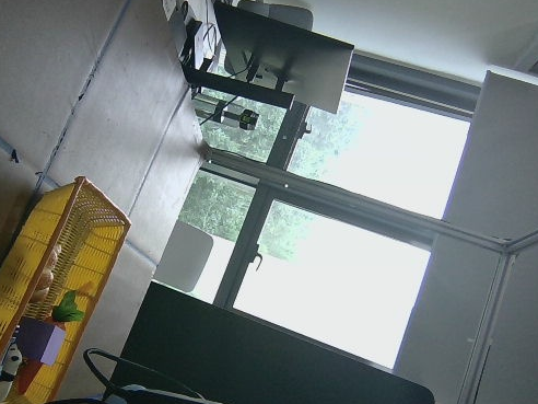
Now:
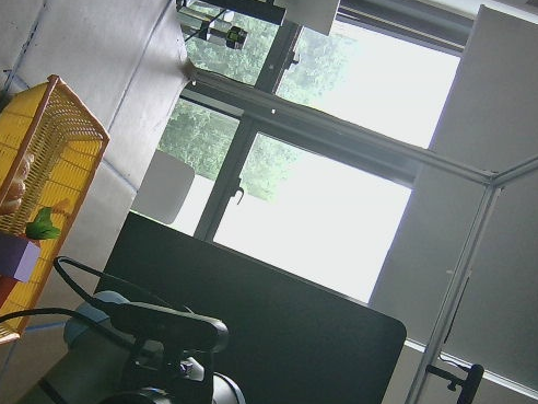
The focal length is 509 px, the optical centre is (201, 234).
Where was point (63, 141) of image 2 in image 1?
[88, 228]
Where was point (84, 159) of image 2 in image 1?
[107, 243]
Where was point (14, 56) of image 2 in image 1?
[45, 159]
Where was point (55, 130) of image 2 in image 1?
[80, 220]
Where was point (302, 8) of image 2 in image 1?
[310, 92]
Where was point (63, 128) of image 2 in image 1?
[88, 217]
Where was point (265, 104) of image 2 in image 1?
[278, 179]
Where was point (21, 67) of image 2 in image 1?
[51, 168]
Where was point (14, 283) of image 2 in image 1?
[40, 365]
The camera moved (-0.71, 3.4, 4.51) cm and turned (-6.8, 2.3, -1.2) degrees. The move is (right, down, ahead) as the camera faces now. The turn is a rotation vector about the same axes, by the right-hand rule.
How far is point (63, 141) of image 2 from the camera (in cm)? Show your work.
Match in image 1: (88, 228)
Lens distortion: small
With the camera's turn undone = (88, 228) rotated by (6.8, -2.3, 1.2) degrees = (66, 164)
Shift in y = 164 − 141 = 23 px
Pixels from centre = 164 − 234 = -70 px
Depth = (focal length × move down − pixels from centre × move ahead) / shift = (509 × 3.4 − (-70) × 4.51) / 23 = (1730.6 − (-315.7)) / 23 = 2046.3 / 23 = 89.0 cm
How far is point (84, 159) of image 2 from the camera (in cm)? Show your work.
Match in image 1: (107, 243)
Lens distortion: small
With the camera's turn undone = (107, 243) rotated by (6.8, -2.3, 1.2) degrees = (86, 180)
Shift in y = 180 − 159 = 21 px
Pixels from centre = 180 − 234 = -54 px
Depth = (focal length × move down − pixels from centre × move ahead) / shift = (509 × 3.4 − (-54) × 4.51) / 21 = (1730.6 − (-243.54)) / 21 = 1974.14 / 21 = 94.0 cm
